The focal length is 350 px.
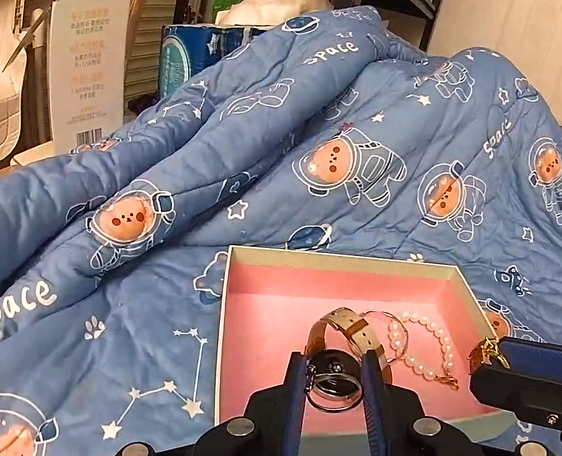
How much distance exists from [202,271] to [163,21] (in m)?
1.59

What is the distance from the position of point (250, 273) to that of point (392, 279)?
12.2 cm

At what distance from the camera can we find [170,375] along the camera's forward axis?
206mm

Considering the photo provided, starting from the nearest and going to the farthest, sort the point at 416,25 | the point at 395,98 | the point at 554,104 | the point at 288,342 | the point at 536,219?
1. the point at 288,342
2. the point at 395,98
3. the point at 536,219
4. the point at 554,104
5. the point at 416,25

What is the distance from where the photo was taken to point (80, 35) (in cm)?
37.0

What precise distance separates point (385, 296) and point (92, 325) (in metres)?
0.25

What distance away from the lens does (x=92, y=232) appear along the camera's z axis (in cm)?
24.7

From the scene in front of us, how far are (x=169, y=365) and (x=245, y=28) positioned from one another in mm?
491

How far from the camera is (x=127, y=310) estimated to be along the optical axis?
245 mm

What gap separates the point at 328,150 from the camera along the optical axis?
342 millimetres

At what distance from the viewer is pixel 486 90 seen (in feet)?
1.19

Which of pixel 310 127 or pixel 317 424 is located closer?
pixel 317 424

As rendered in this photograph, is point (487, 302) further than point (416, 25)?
No

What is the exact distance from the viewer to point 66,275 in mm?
218

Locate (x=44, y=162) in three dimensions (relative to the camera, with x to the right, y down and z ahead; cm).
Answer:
(-20.5, -6.2, 24.8)

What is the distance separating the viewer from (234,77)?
0.40 meters

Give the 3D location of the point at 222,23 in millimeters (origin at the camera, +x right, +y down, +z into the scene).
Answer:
(-139, -440, 653)

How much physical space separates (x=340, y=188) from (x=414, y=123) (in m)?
0.11

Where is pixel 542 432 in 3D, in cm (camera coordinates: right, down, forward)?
(20.7, 16.2, 18.6)

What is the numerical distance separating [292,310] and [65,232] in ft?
0.64

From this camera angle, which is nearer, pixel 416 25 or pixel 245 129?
pixel 245 129

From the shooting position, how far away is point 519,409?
91 mm

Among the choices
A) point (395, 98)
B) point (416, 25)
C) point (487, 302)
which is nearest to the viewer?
point (487, 302)
